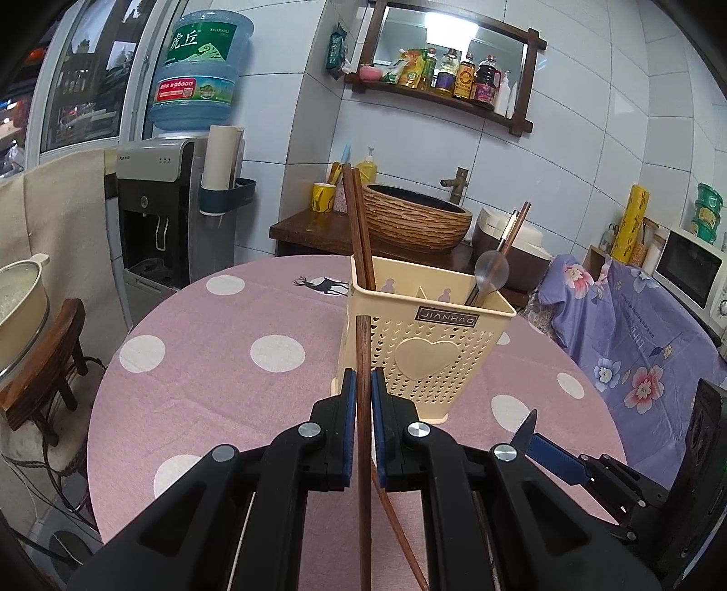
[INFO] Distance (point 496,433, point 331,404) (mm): 283
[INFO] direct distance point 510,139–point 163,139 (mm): 1222
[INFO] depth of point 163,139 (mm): 489
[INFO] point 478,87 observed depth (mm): 729
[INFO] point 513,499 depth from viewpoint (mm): 45
